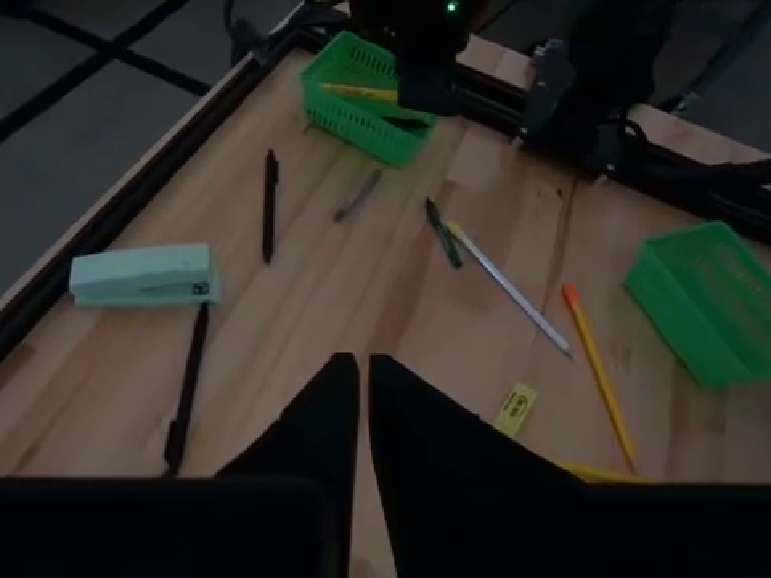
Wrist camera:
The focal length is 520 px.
Input: Counting items across the picture from one side, which side, right or left, should you count from for the teal stapler to be counted before the yellow eraser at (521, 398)?
Output: Left.
Input: If someone pokes the right side of the yellow eraser from the camera's perspective, does it slide farther or closer with respect to the teal stapler?
Output: Closer.
Input: Which side of the photo, top or bottom, should a crop start from so that the teal stapler disappears before the yellow eraser?
Output: Top.
